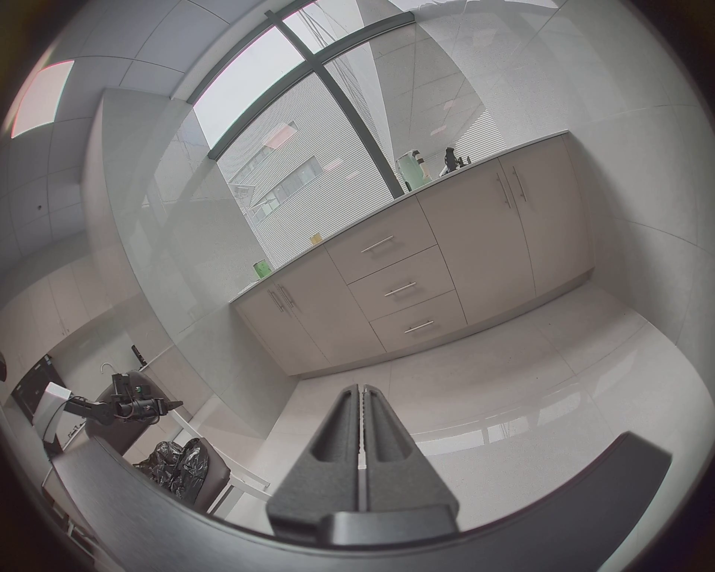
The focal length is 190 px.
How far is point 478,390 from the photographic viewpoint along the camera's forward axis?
2.125 ft

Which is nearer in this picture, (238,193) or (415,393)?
(415,393)

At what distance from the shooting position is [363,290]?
0.91 metres

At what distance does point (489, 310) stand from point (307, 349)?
1.04 metres

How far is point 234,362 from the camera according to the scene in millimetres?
992

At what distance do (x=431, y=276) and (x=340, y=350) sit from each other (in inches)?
25.75

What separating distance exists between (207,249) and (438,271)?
4.540ft

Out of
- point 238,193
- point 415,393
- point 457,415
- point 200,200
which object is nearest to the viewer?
point 457,415

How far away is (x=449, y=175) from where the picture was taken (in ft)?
2.11

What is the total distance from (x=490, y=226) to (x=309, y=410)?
1352 millimetres

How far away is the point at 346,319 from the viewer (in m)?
0.99

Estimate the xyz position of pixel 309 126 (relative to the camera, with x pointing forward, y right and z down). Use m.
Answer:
(1.116, -0.341, -1.154)

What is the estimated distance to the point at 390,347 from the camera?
1.01 metres

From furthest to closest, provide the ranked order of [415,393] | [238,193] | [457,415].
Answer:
1. [238,193]
2. [415,393]
3. [457,415]

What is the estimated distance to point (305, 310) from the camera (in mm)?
1029

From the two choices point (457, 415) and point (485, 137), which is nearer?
point (457, 415)

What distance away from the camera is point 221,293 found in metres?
1.08

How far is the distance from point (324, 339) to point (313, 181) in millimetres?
1086

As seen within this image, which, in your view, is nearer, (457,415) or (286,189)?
(457,415)

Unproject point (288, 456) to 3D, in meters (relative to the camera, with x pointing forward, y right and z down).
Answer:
(0.755, -0.347, 0.861)

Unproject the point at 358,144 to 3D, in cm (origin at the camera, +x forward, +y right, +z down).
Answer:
(112.3, 1.1, -96.0)

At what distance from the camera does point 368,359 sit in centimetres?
112.5

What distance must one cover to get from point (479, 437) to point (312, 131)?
188.8cm
